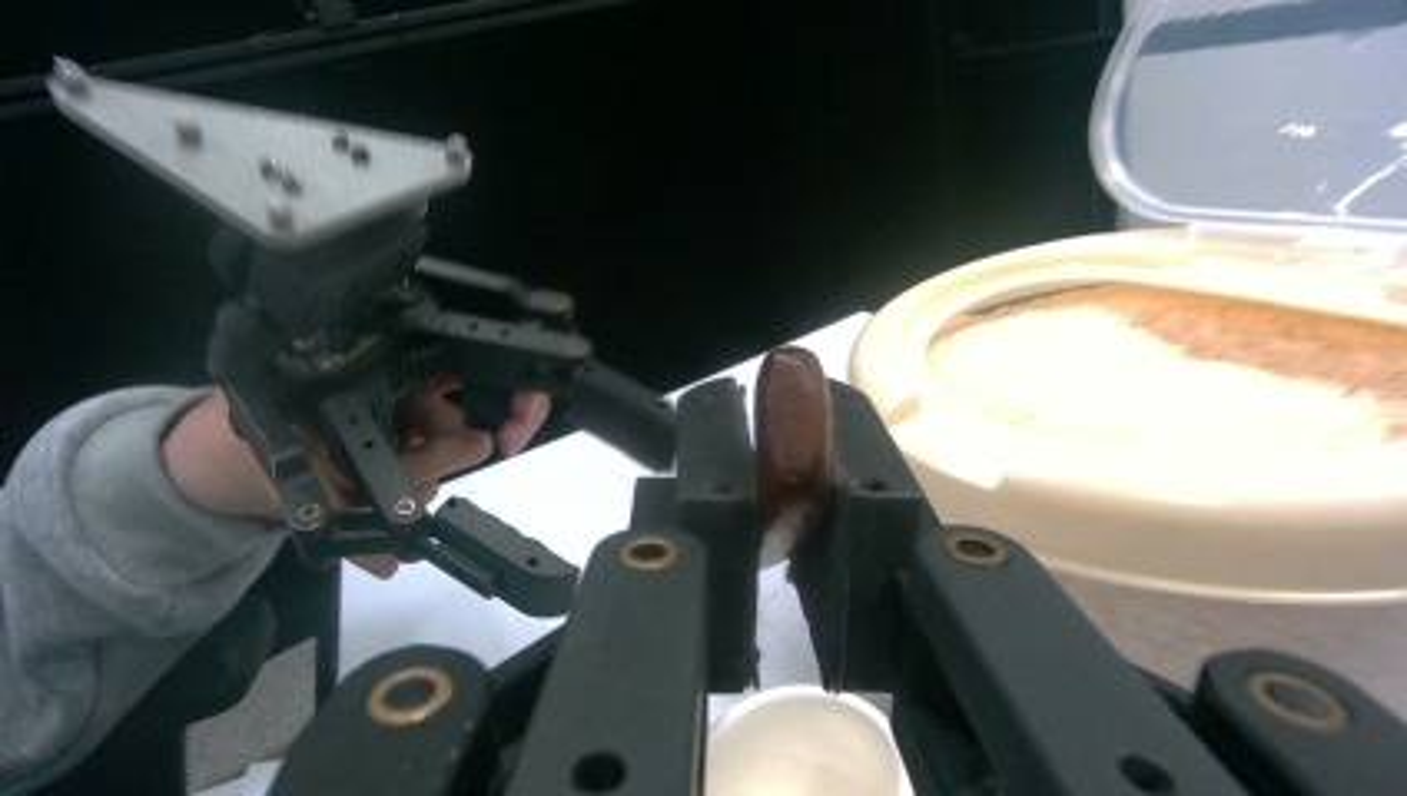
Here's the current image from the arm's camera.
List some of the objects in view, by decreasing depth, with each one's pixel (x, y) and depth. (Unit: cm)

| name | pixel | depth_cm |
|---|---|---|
| white cup | [781, 741] | 22.9 |
| cream plastic container | [1192, 426] | 21.6 |

